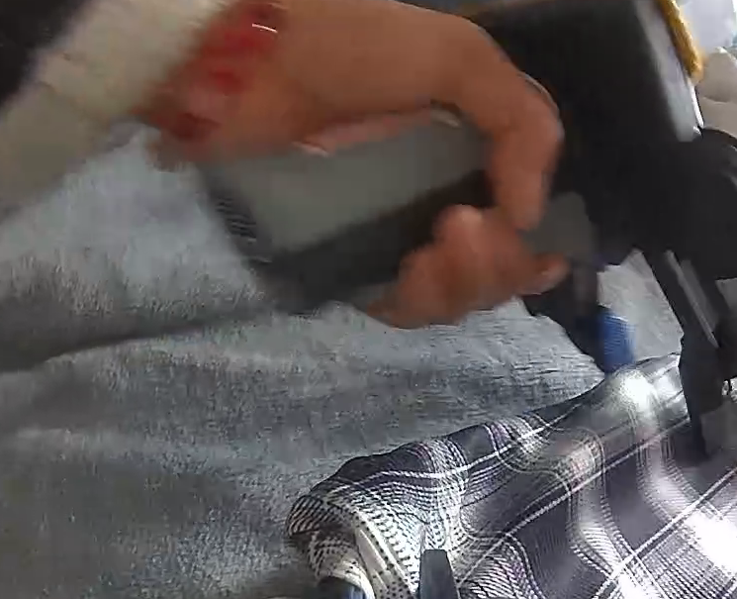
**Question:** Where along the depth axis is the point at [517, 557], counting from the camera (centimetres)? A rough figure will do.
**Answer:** around 21cm

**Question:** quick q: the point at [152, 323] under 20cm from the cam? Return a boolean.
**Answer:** false

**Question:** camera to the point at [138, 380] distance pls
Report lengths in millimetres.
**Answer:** around 247mm

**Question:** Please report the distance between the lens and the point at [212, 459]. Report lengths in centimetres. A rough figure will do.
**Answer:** around 23cm

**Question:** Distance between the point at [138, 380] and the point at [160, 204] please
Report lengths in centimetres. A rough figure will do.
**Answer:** around 13cm

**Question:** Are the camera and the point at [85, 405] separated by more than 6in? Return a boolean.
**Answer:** true

